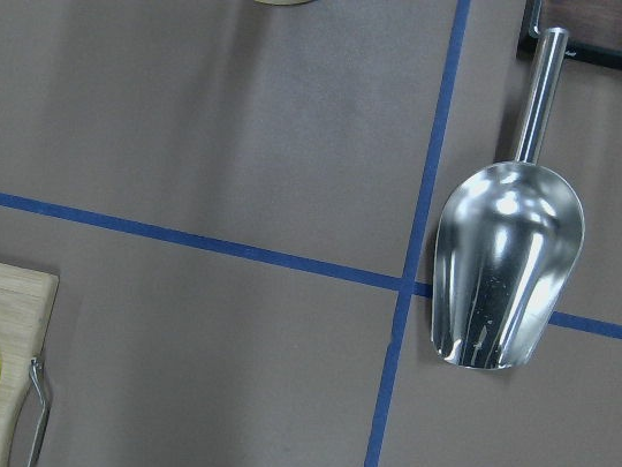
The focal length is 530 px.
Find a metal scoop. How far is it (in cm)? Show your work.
Location: (510, 230)
Endpoints: (470, 178), (583, 230)
Span in the image = sqrt((583 - 470)**2 + (230 - 178)**2) = 124 px
Real span ~ 8.2 cm
Depth = focal length * real span / span in the image = 530 * 8.2 / 124 = 35.0 cm
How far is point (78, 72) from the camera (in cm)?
42.6
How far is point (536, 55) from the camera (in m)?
0.378
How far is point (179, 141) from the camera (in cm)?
41.8
